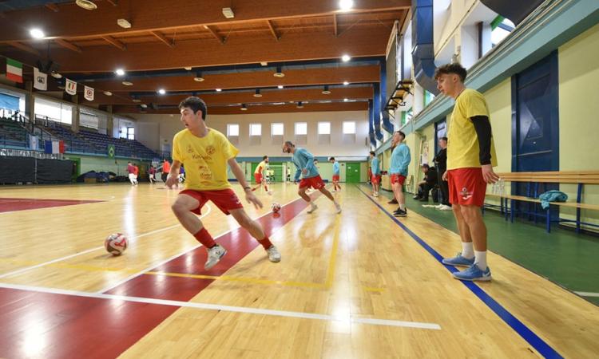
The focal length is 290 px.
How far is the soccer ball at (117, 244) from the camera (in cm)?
341.4
